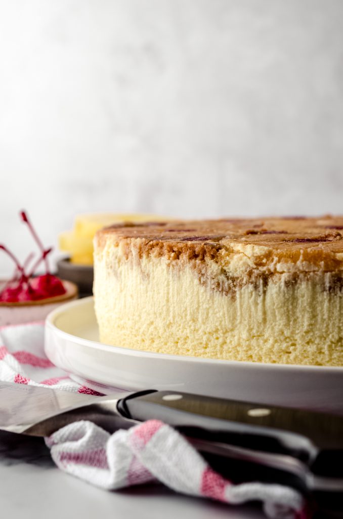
From the viewpoint of this photo, the cherry stem seen at [37, 242] is 61.6 cm away.
The range from the camera to the spot at pixel [198, 423] is 37.5 cm.
distance from the cherry stem seen at [37, 242] to the spot at pixel [211, 311] is roughly 21.5 cm
From the lens, the spot at pixel [46, 401] is about 41.4 cm away.
Measured in 3D, the distance from the spot at pixel [46, 401] to the spot at pixel [160, 259] is 9.0 cm.
